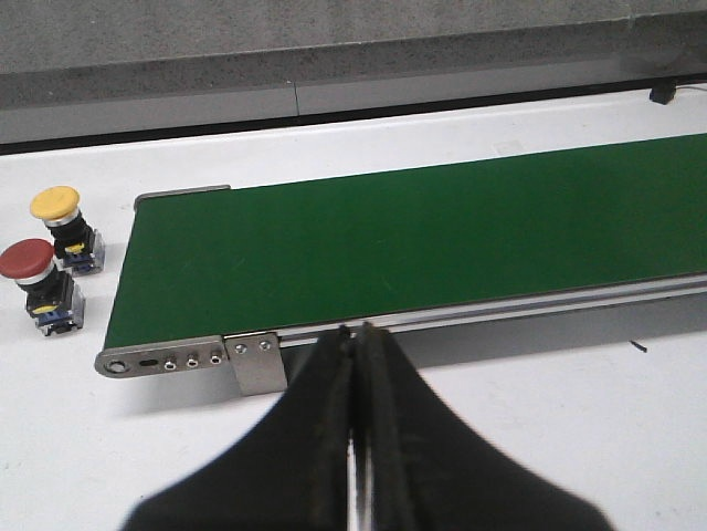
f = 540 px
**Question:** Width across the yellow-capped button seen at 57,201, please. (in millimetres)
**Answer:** 36 millimeters

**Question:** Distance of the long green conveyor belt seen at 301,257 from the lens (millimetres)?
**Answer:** 394 millimeters

